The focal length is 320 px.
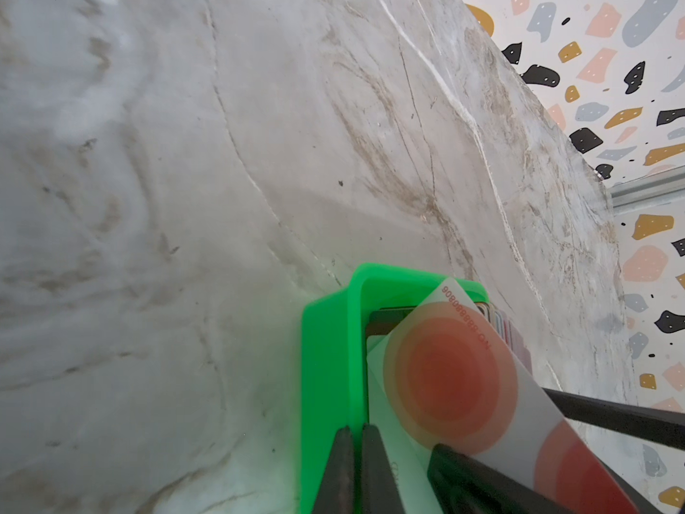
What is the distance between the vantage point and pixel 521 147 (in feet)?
1.044

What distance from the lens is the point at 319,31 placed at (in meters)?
0.174

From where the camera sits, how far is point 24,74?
9.9 cm

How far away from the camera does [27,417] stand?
0.087m

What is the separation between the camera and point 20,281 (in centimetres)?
9.0

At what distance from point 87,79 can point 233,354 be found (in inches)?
3.77

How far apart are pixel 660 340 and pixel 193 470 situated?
659 mm

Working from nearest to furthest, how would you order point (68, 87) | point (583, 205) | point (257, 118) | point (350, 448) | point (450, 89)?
point (350, 448) < point (68, 87) < point (257, 118) < point (450, 89) < point (583, 205)

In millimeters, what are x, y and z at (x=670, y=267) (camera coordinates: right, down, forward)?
(519, 15, 493)

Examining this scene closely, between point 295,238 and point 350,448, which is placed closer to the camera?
point 350,448

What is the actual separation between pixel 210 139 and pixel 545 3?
36.1 cm

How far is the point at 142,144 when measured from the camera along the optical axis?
4.49 inches

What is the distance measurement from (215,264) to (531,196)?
30.7 centimetres

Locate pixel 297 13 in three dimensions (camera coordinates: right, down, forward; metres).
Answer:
(-0.022, -0.114, 0.167)

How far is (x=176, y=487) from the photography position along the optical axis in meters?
0.103

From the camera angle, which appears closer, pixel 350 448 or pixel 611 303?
pixel 350 448

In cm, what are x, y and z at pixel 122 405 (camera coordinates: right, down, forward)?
(-6.5, 4.1, 9.8)

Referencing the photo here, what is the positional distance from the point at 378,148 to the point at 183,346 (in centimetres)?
13.6

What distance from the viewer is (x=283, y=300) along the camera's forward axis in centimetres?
13.5

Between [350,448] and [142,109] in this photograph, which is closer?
[350,448]

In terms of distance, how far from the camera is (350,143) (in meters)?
0.174

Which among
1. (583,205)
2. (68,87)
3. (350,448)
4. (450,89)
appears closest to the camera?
(350,448)

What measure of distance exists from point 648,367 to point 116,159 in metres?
0.690
